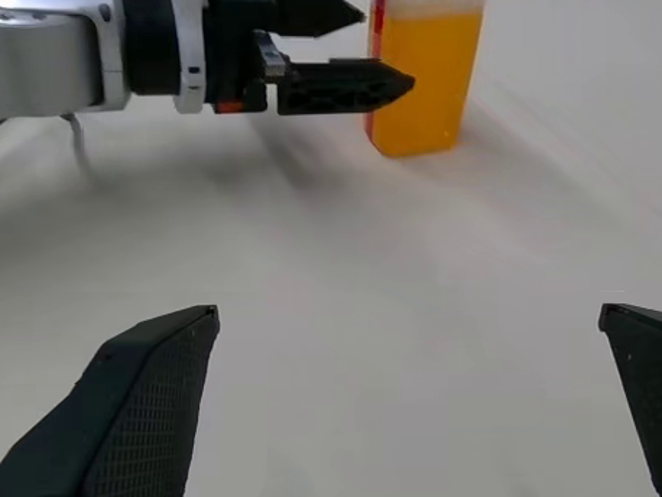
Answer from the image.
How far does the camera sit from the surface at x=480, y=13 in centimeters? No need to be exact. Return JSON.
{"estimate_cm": 31}
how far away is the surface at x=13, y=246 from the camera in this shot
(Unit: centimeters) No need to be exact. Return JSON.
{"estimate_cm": 29}
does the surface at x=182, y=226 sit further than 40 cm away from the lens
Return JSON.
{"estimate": false}
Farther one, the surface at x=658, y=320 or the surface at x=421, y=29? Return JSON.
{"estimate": "surface at x=421, y=29"}
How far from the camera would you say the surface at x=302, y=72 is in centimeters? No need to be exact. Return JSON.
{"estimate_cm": 28}
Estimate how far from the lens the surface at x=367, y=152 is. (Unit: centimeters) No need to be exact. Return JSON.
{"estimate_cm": 36}
